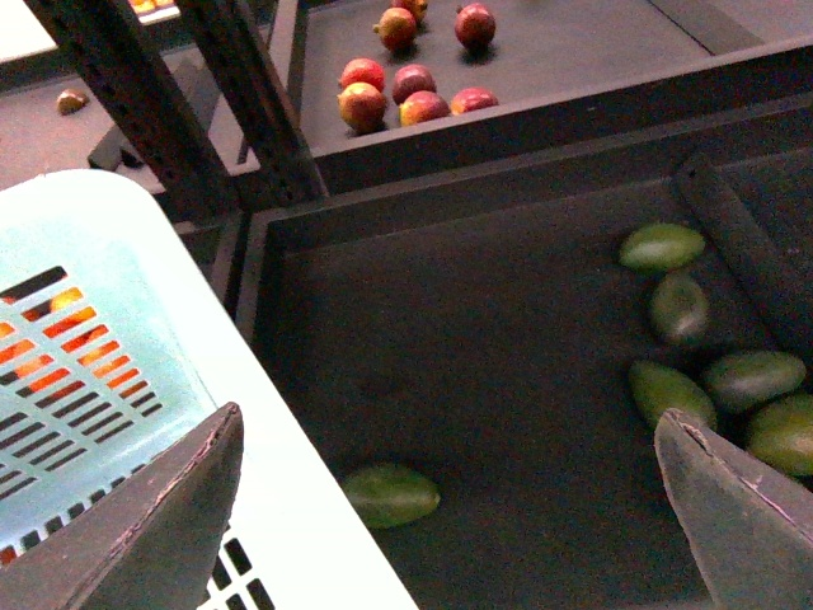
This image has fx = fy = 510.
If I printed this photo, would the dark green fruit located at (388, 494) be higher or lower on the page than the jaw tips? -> lower
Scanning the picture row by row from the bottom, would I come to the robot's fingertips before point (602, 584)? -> no
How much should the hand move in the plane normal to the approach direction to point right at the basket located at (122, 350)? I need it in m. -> left by 0.16 and down by 0.08
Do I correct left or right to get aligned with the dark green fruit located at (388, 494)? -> left
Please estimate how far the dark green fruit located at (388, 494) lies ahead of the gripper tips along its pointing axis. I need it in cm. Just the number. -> 24
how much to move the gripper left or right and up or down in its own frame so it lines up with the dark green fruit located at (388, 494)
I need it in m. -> left by 0.03 and down by 0.31
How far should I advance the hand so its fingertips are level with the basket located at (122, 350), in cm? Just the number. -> 15
